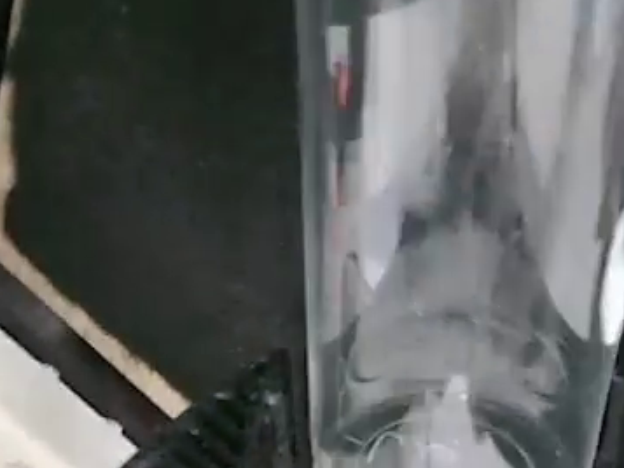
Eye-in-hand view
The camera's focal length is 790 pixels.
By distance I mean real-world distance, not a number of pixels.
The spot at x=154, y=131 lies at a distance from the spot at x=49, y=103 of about 0.017 metres.
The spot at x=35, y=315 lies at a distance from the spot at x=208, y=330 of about 0.032 metres.
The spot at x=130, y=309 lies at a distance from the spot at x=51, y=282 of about 0.015 metres.
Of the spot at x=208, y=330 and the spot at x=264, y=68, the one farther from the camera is the spot at x=208, y=330.
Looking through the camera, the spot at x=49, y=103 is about 0.131 metres away.
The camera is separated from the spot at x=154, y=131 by 0.130 metres.
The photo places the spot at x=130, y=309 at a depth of 0.143 metres.
